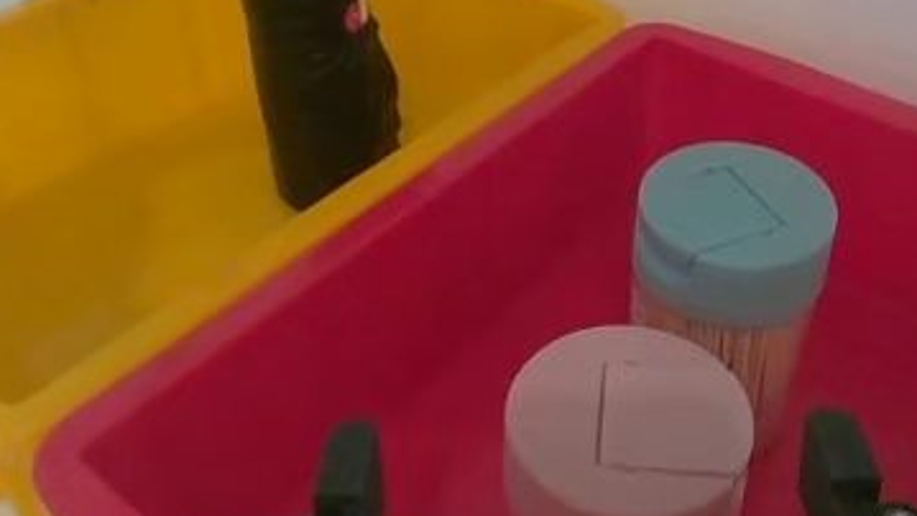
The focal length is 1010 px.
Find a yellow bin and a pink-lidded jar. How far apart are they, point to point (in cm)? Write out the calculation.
Yellow bin: at (8, 205), depth ~ 37.5 cm
Pink-lidded jar: at (627, 422), depth ~ 20.0 cm
Difference across the image ~ 22.1 cm
Depth difference = 37.5 - 20.0 = 17.5 cm
Straight-line distance = sqrt(difference across the image**2 + depth difference**2) = sqrt(22.1**2 + 17.5**2) = 28.2 cm
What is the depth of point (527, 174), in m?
0.313
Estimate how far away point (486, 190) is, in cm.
29.8
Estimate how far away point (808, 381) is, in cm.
31.3
